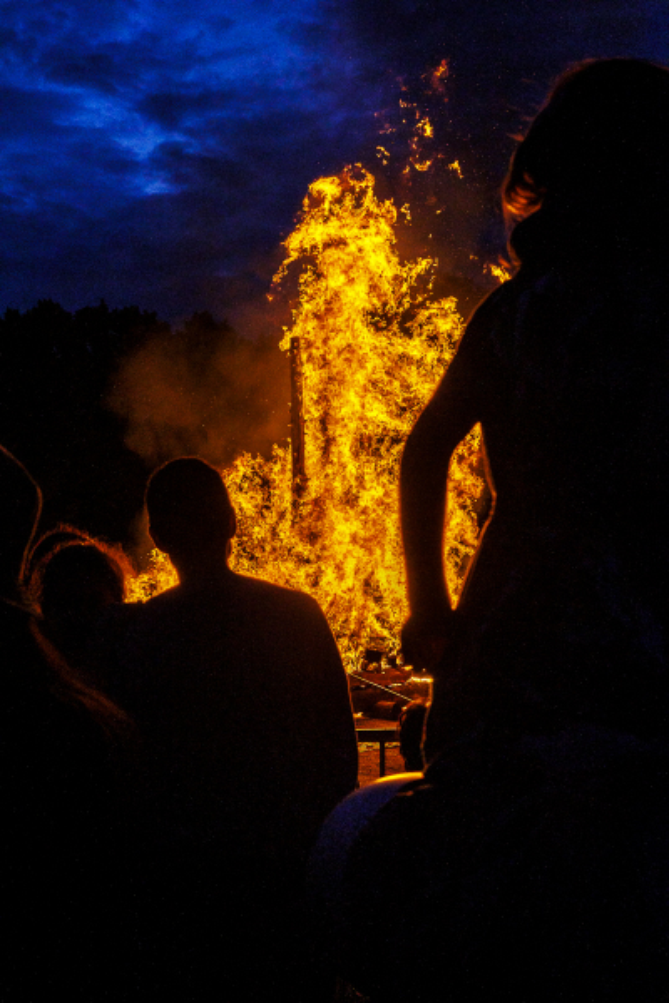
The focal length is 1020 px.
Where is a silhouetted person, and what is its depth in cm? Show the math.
Location: (231, 734)
Edge pixels: (206, 463), (251, 995)
Apparent size = √((251 − 206)² + (995 − 463)²) = 534 px
Real size ≈ 115.0 cm
Depth = focal length × real size ÷ apparent size = 1020 × 115.0 ÷ 534 = 219.7 cm
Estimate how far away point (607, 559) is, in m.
1.245
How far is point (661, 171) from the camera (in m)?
1.297
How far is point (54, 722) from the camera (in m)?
1.533
